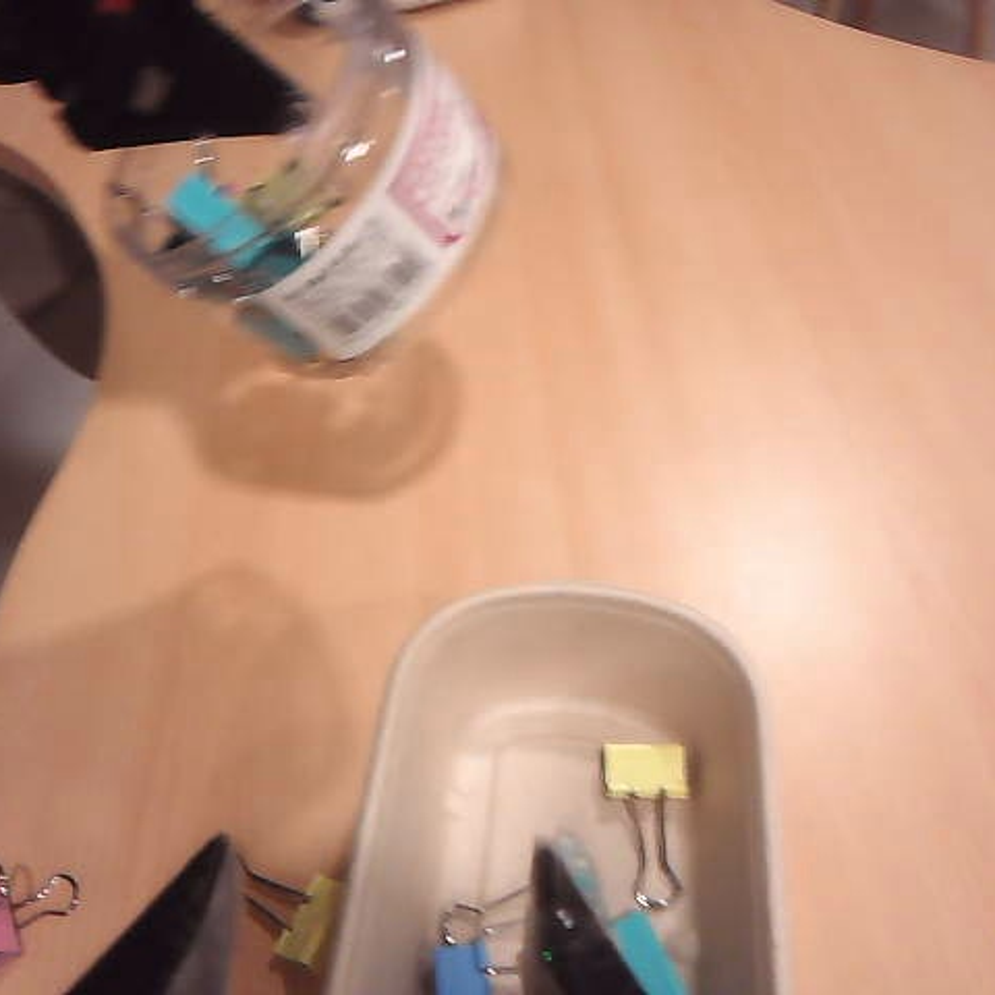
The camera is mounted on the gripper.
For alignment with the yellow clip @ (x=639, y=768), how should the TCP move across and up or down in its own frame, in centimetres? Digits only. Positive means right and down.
(+6.2, +15.2)
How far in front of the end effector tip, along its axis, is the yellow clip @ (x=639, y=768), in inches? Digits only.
6.0
